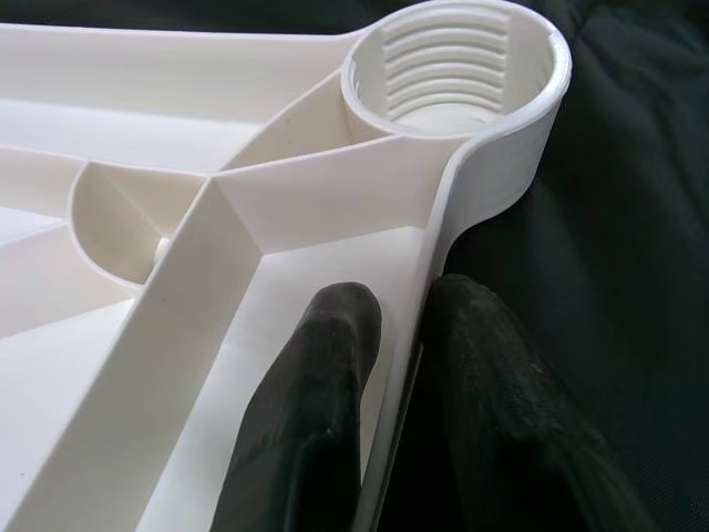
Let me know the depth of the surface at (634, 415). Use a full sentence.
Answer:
Measured from the camera, the surface at (634, 415) is 10.5 cm away.
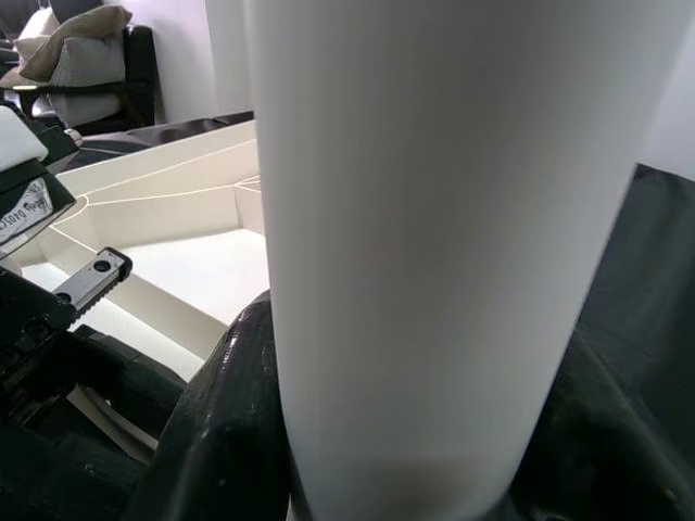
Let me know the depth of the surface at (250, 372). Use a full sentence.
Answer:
Measured from the camera, the surface at (250, 372) is 6.0 cm away.
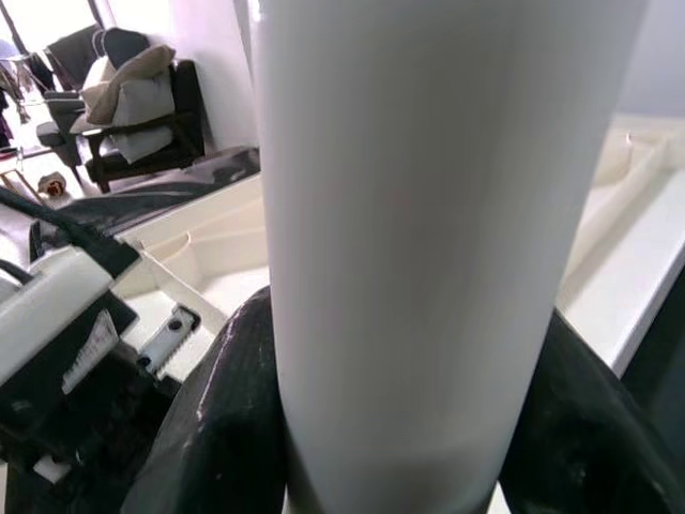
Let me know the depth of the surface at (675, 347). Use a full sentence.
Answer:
Measured from the camera, the surface at (675, 347) is 26.1 cm away.
